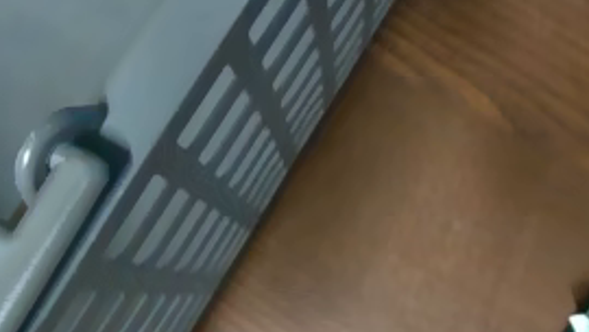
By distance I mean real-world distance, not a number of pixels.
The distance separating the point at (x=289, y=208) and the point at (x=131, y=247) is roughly 212 mm.
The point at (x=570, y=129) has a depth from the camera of 394 mm.
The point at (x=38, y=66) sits 433 mm from the camera.
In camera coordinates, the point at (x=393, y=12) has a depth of 428 mm.
